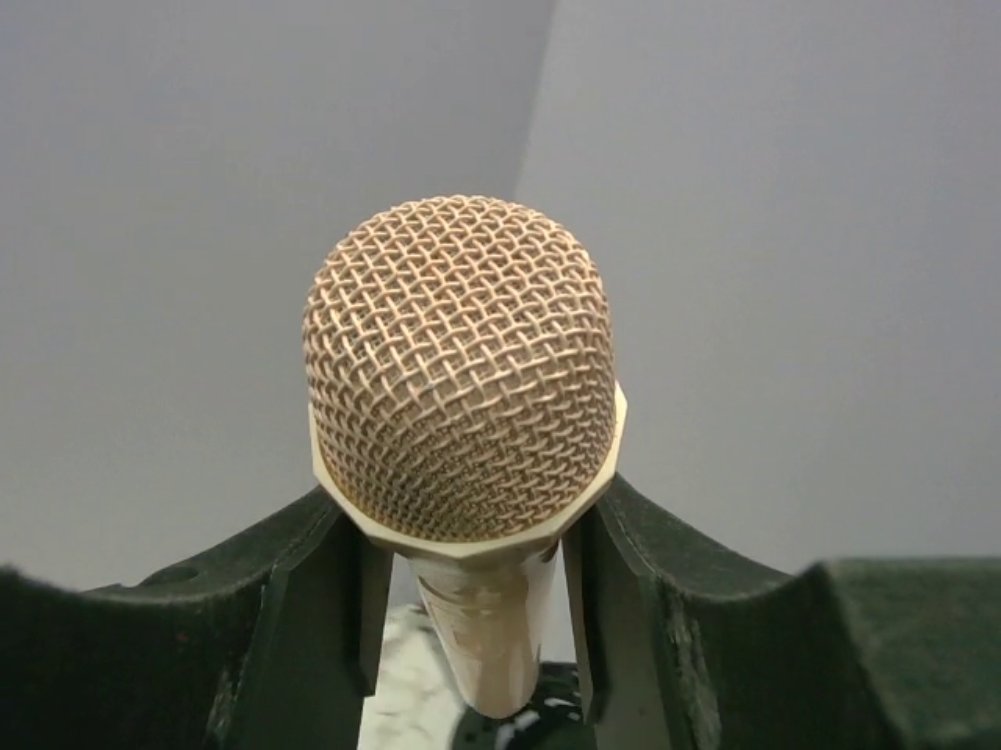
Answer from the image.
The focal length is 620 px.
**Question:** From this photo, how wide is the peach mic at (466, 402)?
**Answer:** 47mm

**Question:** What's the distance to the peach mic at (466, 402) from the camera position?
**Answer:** 79mm

